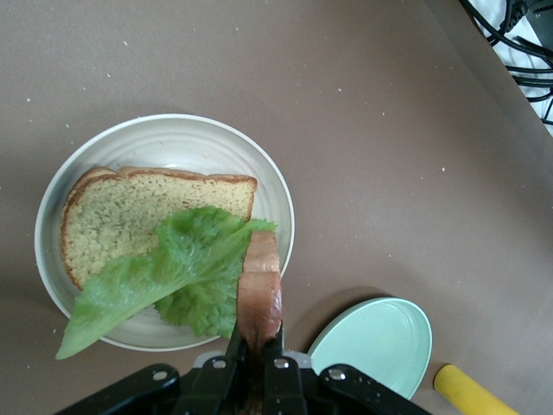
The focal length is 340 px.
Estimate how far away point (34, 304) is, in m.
0.265
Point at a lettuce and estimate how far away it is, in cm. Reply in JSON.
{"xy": [173, 269], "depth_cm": 25.5}
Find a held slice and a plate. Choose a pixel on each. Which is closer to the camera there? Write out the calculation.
Held slice: at (260, 290), depth ~ 13.9 cm
Plate: at (173, 138), depth ~ 26.7 cm
Depths: 13.9 < 26.7
Closer: held slice
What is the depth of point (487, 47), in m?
0.398
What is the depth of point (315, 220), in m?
0.356
